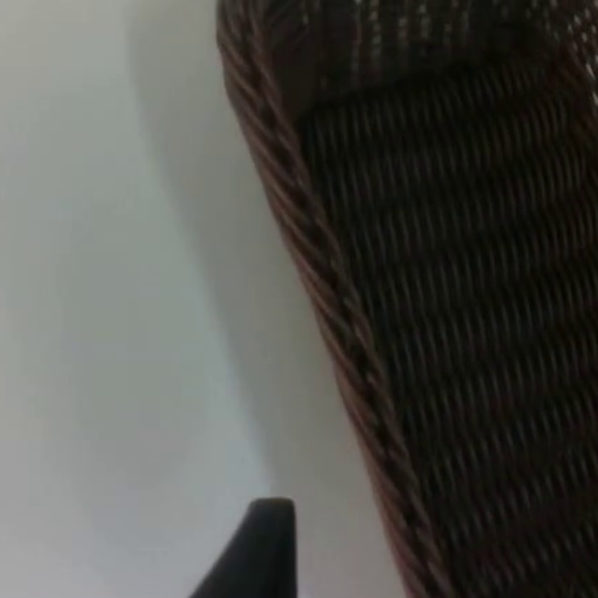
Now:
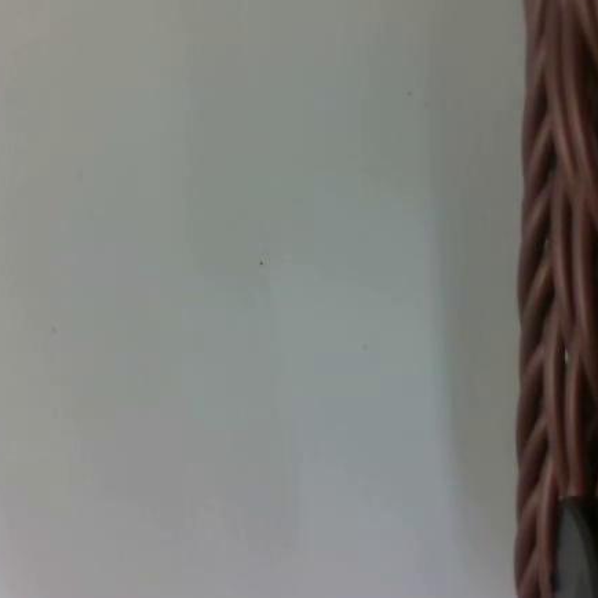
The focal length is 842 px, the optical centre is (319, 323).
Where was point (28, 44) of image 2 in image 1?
[239, 271]
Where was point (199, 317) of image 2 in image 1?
[349, 459]
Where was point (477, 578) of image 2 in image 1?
out of view
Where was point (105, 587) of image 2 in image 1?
out of view
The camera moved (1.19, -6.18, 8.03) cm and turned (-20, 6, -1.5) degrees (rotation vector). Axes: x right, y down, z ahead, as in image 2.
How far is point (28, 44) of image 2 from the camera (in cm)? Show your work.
Match in image 1: (239, 271)
Lens distortion: small
Corrected for the turn = (239, 271) rotated by (20, -6, 1.5) degrees = (142, -51)
Shift in x = 142 - 28 = 114 px
Pixels from centre = 142 - 319 = -177 px
Depth = (focal length * move right - pixels from centre * move ahead) / shift = (842 * 1.19 - (-177) * 8.03) / 114 = (1001.98 - (-1421.31)) / 114 = 2423.29 / 114 = 21.3 cm
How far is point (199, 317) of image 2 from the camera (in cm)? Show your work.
Match in image 1: (349, 459)
Lens distortion: small
Corrected for the turn = (349, 459) rotated by (20, -6, 1.5) degrees = (260, 161)
Shift in y = 161 - 317 = -156 px
Pixels from centre = 161 - 323 = -162 px
Depth = (focal length * move down - pixels from centre * move ahead) / shift = (842 * (-6.18) - (-162) * 8.03) / (-156) = (-5203.56 - (-1300.86)) / (-156) = -3902.7 / (-156) = 25.0 cm
